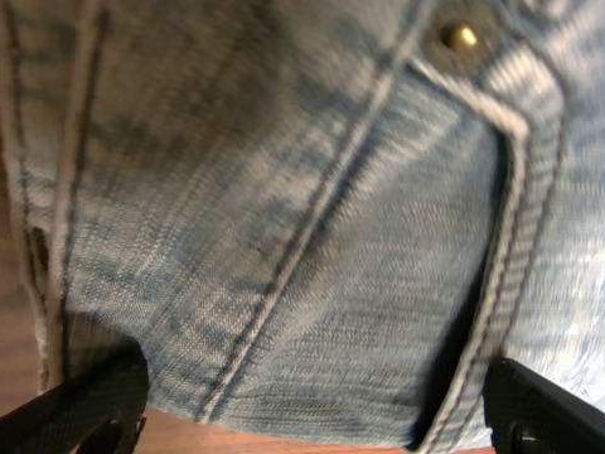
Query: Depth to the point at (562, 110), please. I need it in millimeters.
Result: 80 mm.
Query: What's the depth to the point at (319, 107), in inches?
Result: 2.9 in.
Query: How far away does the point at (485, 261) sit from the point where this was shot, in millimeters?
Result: 98 mm.
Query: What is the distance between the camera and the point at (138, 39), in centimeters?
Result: 6.3 cm.
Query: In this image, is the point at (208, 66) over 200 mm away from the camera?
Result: No.
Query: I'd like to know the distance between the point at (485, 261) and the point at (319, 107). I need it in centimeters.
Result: 5.7 cm.
